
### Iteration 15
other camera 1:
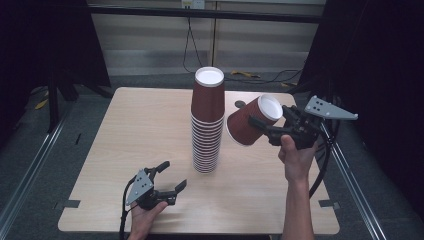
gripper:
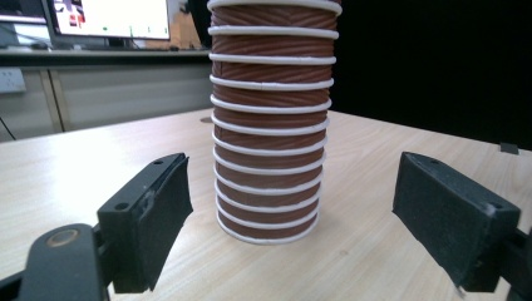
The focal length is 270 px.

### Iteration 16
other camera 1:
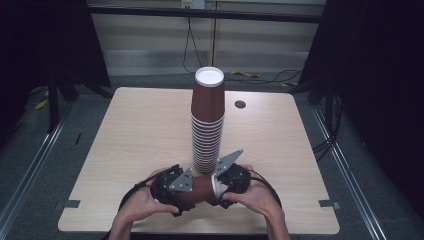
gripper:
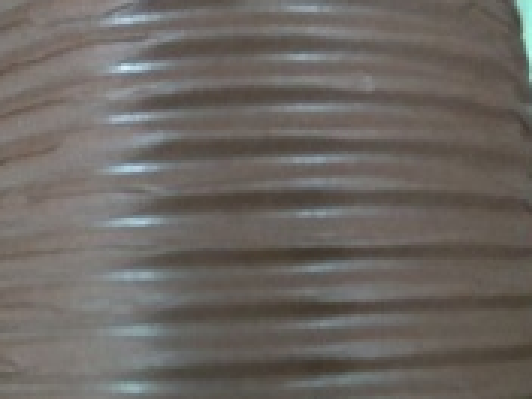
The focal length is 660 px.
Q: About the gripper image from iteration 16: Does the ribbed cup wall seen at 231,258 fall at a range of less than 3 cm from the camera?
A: no
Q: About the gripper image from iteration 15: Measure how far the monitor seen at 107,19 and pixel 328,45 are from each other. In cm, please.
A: approximately 175.2 cm
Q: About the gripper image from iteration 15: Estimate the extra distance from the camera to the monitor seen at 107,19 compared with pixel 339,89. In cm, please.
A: approximately 69.4 cm
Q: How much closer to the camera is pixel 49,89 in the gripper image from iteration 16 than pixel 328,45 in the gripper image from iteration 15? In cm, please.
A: 11.4 cm
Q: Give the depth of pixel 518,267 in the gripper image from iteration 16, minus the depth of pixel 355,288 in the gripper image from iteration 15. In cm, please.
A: -9.8 cm
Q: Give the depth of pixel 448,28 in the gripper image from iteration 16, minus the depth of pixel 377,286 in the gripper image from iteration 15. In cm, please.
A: -9.9 cm
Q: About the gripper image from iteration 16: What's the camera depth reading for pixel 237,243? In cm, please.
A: approximately 5.4 cm
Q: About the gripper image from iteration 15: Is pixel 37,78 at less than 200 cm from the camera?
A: yes
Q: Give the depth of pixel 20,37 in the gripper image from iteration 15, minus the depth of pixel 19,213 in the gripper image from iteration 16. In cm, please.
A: 129.9 cm
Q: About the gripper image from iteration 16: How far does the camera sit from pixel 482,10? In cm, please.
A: approximately 7.2 cm
